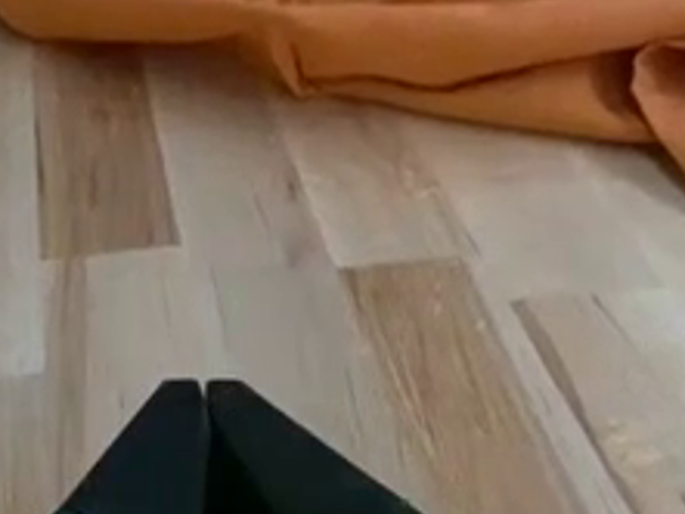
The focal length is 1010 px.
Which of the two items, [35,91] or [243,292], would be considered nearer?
[243,292]

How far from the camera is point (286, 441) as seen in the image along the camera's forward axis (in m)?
0.090

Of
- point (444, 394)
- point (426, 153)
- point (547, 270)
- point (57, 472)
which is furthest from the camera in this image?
point (426, 153)

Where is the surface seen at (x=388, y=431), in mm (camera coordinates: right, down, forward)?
(10, 44, 263)

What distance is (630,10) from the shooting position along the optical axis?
0.387 meters

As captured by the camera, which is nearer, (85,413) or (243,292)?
(85,413)

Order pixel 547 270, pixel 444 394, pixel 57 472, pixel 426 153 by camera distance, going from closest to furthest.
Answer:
pixel 57 472, pixel 444 394, pixel 547 270, pixel 426 153

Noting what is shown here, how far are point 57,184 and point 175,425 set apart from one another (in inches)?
9.89

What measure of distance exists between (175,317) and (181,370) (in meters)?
0.020

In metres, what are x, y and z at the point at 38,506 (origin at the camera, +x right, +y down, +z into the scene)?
(-0.072, 0.060, 0.232)

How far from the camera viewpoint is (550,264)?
0.320 meters

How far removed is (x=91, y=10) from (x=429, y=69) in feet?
0.454

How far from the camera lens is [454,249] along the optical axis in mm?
320

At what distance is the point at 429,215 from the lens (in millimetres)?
331

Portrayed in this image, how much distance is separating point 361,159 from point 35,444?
0.512 ft

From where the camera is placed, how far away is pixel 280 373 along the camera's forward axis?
274mm

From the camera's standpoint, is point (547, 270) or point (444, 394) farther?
point (547, 270)

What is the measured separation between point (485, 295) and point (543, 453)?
0.056 m

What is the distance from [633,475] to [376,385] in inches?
2.51

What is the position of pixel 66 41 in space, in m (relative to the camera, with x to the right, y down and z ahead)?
(-0.114, -0.090, 0.406)

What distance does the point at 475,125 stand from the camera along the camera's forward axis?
37.8 centimetres

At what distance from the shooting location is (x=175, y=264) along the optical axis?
303 mm

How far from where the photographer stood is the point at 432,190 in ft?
1.119
